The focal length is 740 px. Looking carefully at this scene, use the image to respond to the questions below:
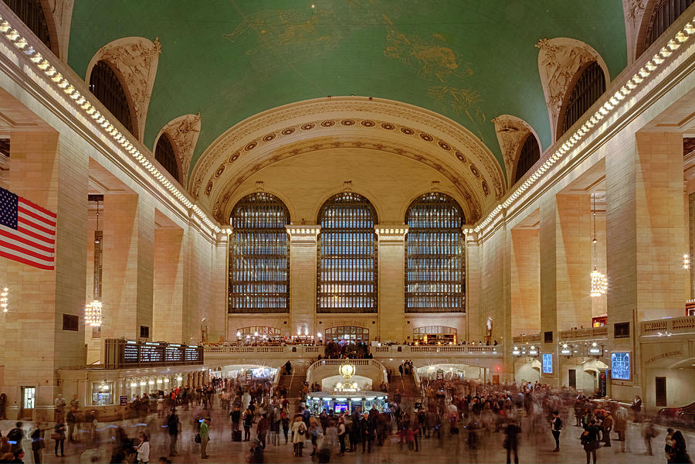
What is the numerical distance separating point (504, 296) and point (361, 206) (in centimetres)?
1386

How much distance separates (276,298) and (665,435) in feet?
109

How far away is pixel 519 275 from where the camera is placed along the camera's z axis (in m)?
39.0

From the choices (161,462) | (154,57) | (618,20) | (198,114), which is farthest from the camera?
(198,114)

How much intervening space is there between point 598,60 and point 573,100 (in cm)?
404

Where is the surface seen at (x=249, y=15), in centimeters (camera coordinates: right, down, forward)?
(-388, -858, 2962)

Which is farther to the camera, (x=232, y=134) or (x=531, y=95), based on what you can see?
(x=232, y=134)

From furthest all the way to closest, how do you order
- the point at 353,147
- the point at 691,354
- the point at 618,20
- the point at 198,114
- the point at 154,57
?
the point at 353,147 → the point at 198,114 → the point at 154,57 → the point at 618,20 → the point at 691,354

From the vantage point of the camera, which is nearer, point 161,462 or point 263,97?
point 161,462

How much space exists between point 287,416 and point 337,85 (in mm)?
23516

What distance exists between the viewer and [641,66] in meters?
21.8

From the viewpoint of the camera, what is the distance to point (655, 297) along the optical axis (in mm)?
22750

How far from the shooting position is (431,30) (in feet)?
103

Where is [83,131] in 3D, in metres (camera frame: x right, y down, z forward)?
(-8.67, -3.29, 24.50)

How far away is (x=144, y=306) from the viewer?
31766 mm

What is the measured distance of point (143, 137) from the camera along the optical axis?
31109mm

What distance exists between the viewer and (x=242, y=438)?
1962 cm

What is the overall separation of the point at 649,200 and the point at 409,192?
27.4 meters

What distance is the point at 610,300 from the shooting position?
82.4 feet

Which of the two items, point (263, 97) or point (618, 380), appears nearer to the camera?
point (618, 380)

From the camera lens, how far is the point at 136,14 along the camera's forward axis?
25328mm

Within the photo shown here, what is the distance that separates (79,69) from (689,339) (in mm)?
19751

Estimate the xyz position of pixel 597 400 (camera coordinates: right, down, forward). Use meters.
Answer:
(8.01, 5.41, 23.88)
